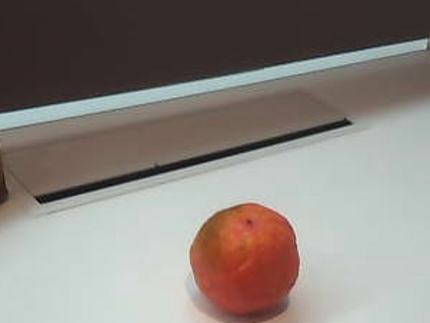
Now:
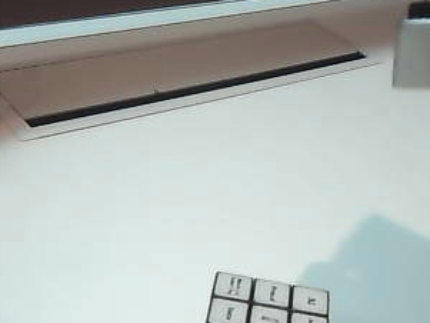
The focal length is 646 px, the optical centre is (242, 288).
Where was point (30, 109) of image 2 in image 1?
[39, 186]
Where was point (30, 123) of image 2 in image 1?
[40, 200]
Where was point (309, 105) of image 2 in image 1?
[301, 171]
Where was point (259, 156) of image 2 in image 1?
hidden
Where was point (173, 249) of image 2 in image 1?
[176, 314]
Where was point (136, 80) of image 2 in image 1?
[138, 155]
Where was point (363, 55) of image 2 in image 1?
[350, 121]
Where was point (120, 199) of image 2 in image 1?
[125, 268]
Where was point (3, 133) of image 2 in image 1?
[15, 210]
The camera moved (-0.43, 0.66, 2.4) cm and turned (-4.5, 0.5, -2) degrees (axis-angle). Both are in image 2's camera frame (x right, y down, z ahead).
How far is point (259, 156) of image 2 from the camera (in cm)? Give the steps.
Match in image 1: hidden, so can't triangulate
Estimated depth ≈ 51.1 cm
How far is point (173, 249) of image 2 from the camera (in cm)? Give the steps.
Match in image 1: (176, 314)
Lens distortion: small
Corrected for the turn = (176, 314) rotated by (4.5, -0.5, 2) degrees = (170, 261)
Parallax in y = 261 - 249 = 12 px
Pixels from centre = 261 - 288 = -27 px
Depth = (focal length * move down - pixels from centre * move ahead) / parallax = (646 * 0.66 - (-27) * 2.4) / 12 = (426.36 - (-64.8)) / 12 = 491.16 / 12 = 40.9 cm
